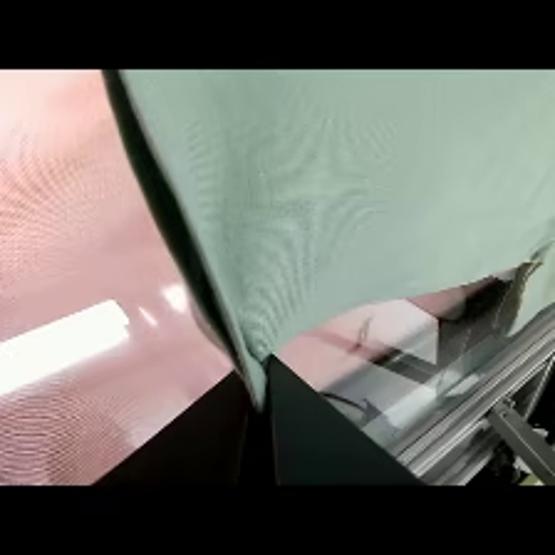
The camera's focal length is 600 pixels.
What is the distance between the camera and pixel column 26, row 263?
Answer: Roughly 0.211 m.
Depth estimate for pixel column 83, row 135, please.
Answer: I'd say 0.199 m.
From pixel column 83, row 135, how far is pixel column 139, row 288?
Answer: It's about 0.075 m.
What distance separates pixel column 174, row 288 from pixel column 16, row 157?
Answer: roughly 0.097 m
